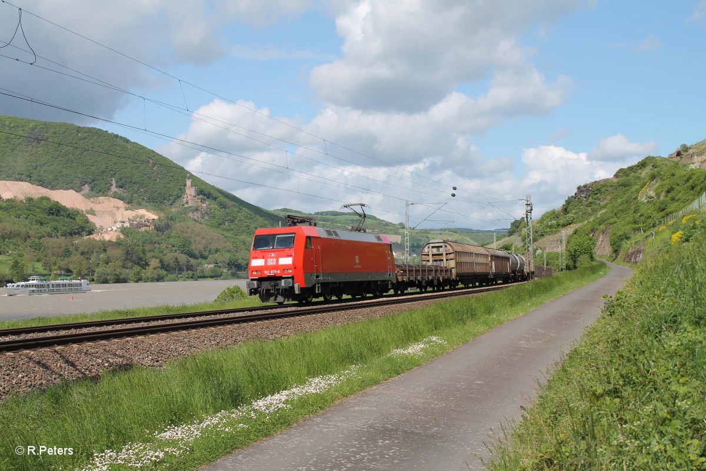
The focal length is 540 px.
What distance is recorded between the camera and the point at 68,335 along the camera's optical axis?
49.8 feet

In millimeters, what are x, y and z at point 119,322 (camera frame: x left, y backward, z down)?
(8452, -19625, 3144)

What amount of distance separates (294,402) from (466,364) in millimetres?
4268

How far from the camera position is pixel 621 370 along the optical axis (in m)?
5.87

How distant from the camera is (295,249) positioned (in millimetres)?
25391

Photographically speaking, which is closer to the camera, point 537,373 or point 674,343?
point 674,343

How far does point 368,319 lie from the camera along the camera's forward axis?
18375mm

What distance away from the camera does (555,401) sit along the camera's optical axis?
20.3 feet

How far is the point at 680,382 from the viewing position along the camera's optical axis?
185 inches

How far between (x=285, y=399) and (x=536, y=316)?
13.8 meters

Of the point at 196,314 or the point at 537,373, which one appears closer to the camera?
the point at 537,373

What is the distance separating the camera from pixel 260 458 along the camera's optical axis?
18.7ft

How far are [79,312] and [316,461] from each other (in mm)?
37270

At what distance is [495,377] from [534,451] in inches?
182

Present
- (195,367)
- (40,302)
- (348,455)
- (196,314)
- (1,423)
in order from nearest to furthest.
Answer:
1. (348,455)
2. (1,423)
3. (195,367)
4. (196,314)
5. (40,302)

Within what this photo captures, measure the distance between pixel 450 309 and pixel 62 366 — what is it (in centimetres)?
1144

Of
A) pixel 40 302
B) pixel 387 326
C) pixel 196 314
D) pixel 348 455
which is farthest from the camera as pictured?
pixel 40 302

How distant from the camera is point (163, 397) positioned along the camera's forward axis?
7.60 meters

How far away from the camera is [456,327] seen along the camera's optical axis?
15891 mm

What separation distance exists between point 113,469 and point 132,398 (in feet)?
8.08

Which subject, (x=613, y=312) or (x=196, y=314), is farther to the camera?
(x=196, y=314)

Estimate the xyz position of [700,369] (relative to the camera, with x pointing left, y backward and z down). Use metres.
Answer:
(-3.46, -5.38, 1.33)

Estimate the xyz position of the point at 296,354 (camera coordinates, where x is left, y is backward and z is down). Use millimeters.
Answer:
(1111, -10711, 2356)
